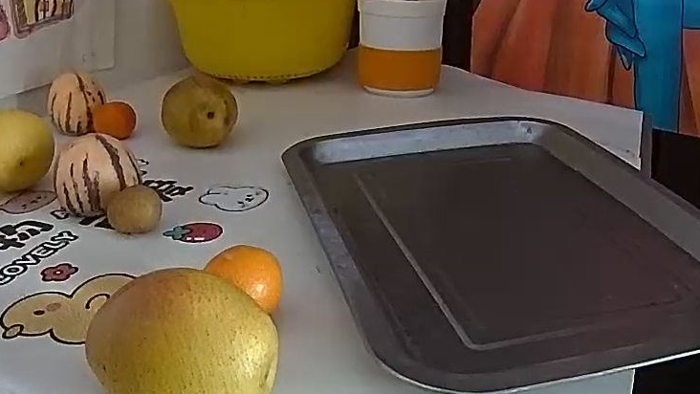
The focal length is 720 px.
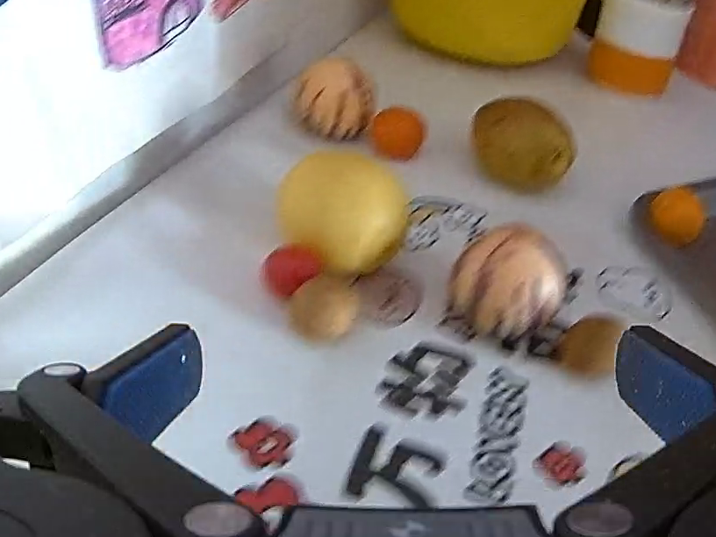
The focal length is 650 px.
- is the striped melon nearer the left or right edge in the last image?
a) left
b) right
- b
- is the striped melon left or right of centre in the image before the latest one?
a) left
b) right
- a
